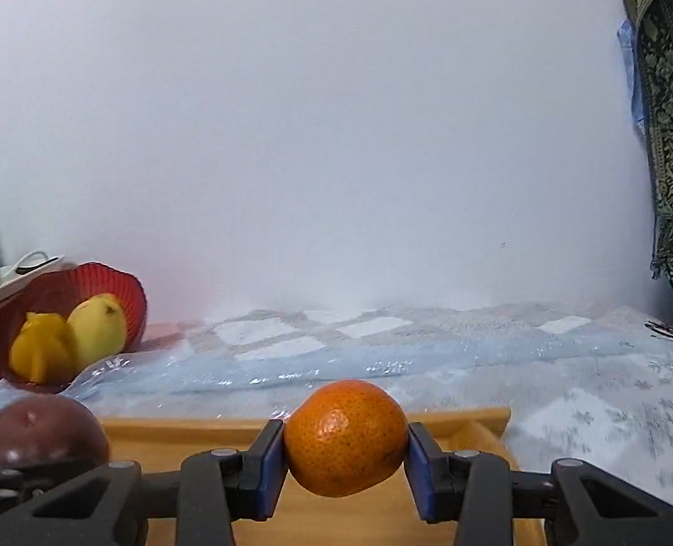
> Could you estimate how far the spot at (411, 236) is from the camera?
644 mm
> checking depth order, the spot at (197, 46) or the spot at (137, 384) nearer the camera?
The spot at (137, 384)
> how far away is the spot at (505, 160) from the camera in this shot
594 mm
> Please determine how far apart the spot at (197, 46) and the spot at (563, 384) are.
630 mm
> What is the depth value of the spot at (563, 384)?
366 mm
